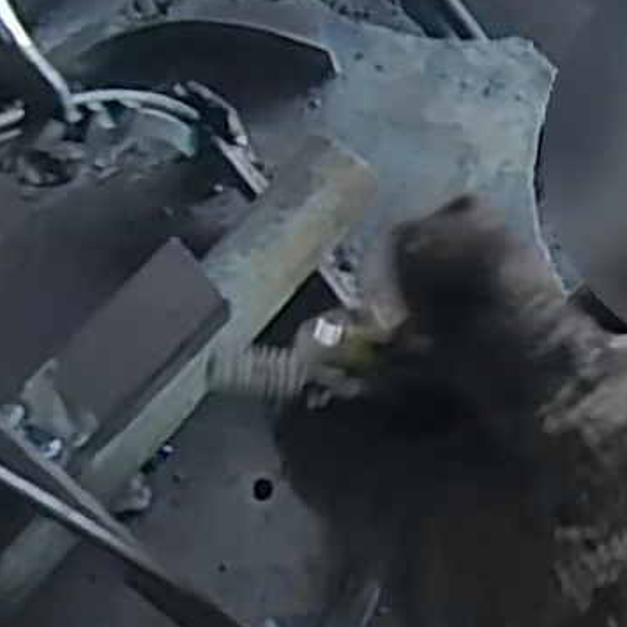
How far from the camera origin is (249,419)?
435 mm

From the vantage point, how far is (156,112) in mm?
429

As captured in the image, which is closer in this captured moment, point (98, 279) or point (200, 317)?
point (200, 317)

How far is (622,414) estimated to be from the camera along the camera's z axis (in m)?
0.245

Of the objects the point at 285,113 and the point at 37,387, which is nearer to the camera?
the point at 37,387

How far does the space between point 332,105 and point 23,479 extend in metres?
0.223

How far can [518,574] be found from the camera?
0.245 meters

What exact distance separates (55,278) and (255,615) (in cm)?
15.9

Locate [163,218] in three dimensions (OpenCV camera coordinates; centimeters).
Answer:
(-6.1, -3.9, 47.6)

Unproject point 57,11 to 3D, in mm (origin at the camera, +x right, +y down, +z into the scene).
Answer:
(-115, -136, 524)

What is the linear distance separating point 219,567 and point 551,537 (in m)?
0.198

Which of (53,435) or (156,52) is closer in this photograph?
(53,435)

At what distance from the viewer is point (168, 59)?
497 millimetres

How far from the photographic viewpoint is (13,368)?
457 mm

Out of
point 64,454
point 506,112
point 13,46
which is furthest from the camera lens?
point 506,112

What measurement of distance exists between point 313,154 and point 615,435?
0.663 feet

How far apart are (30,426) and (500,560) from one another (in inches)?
6.16

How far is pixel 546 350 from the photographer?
0.246 meters

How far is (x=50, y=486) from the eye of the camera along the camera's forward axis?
0.327 metres

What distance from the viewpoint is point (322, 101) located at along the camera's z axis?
0.481 meters

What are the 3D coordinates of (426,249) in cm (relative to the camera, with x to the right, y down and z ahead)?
(2.4, -1.3, 24.4)

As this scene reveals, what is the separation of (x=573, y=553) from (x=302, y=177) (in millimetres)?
207

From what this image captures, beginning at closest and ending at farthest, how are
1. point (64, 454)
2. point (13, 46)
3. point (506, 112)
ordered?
point (64, 454)
point (13, 46)
point (506, 112)
